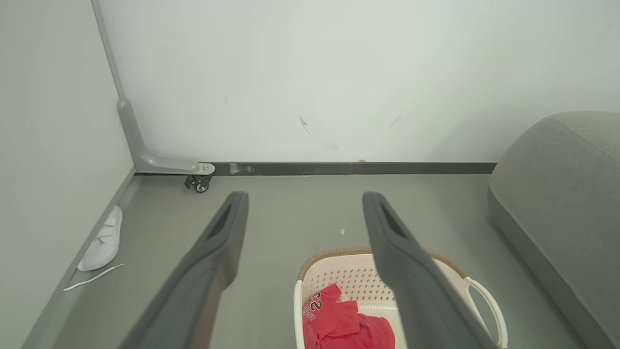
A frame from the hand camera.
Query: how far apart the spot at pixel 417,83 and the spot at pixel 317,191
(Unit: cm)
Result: About 39.3 cm.
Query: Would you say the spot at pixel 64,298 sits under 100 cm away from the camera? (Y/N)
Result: Y.
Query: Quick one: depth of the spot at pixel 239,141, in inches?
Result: Somewhere near 31.6 in.
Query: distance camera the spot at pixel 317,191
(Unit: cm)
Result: Looks like 84.3 cm.
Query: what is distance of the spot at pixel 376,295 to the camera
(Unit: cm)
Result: About 57.3 cm from the camera.
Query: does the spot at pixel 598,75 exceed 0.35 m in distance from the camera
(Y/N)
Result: Y.
